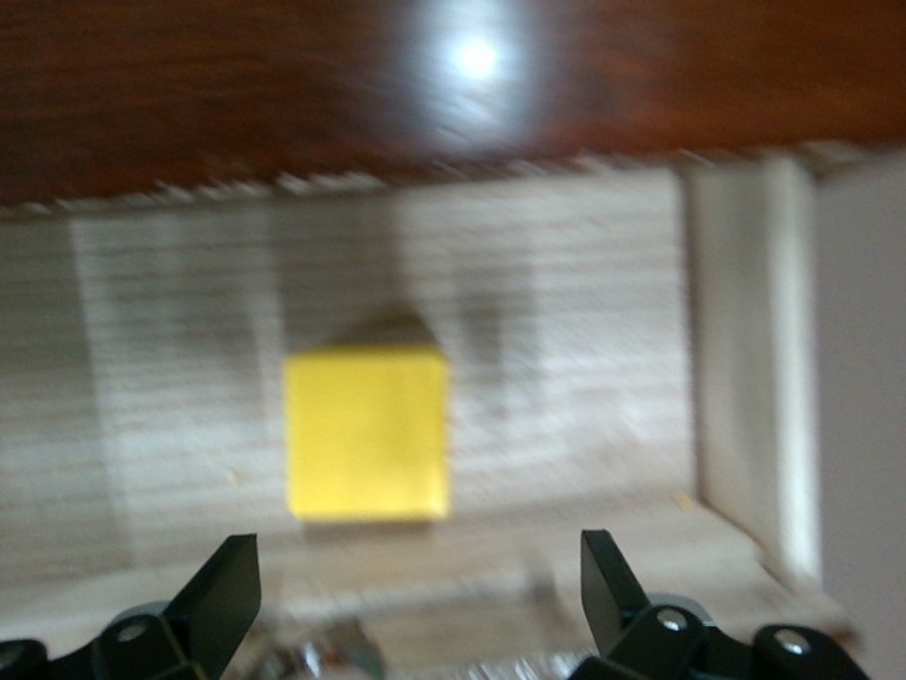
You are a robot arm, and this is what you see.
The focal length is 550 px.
the yellow block @ (365, 407) z distance from camera: 0.165 metres
fingertip-to-yellow block @ (365, 407) lateral offset: 0.016 metres to the left
gripper line to the yellow block @ (365, 407), vertical (wrist cam): 0.040 metres up
